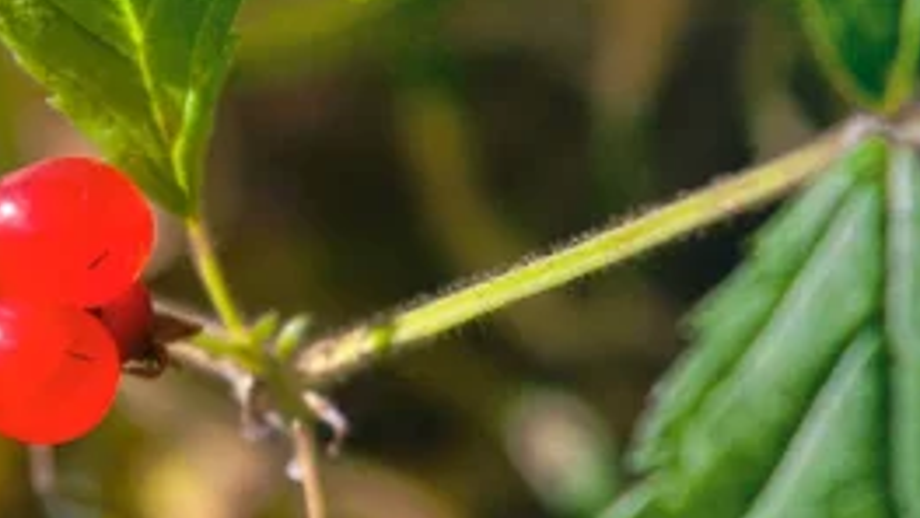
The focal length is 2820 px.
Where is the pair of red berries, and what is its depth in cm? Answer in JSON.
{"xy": [54, 299], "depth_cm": 13.1}
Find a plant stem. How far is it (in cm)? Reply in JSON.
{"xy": [571, 260], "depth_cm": 12.7}
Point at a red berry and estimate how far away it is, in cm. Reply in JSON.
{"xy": [61, 232], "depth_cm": 13.0}
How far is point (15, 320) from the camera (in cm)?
13.0
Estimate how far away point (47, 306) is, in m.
0.131
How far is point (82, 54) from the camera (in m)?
0.130
